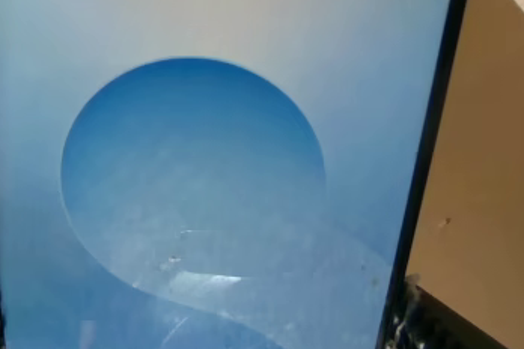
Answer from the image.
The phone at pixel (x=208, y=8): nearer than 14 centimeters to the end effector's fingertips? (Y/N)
Y
